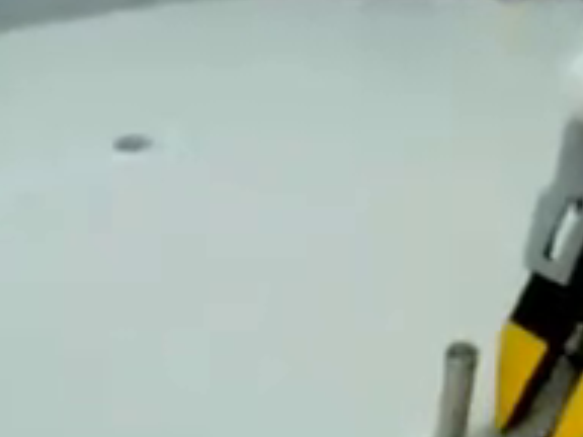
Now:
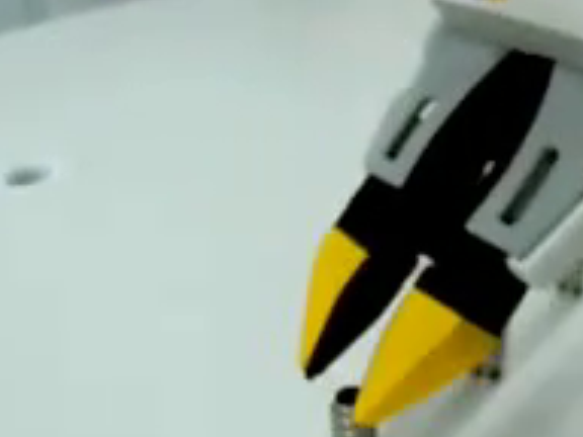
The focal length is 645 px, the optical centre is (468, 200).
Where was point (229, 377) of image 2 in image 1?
[331, 341]
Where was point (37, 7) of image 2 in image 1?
out of view
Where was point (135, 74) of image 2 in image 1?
[242, 62]
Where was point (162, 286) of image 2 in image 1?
[268, 254]
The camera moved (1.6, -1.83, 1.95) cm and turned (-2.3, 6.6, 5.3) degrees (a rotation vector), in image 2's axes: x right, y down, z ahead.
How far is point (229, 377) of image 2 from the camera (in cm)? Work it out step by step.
Same point in image 1: (331, 341)
Lens distortion: too large to triangulate
Estimated depth ~ 27.7 cm
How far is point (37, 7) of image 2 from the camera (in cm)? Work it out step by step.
Same point in image 1: out of view, so can't triangulate
Estimated depth ~ 85.7 cm
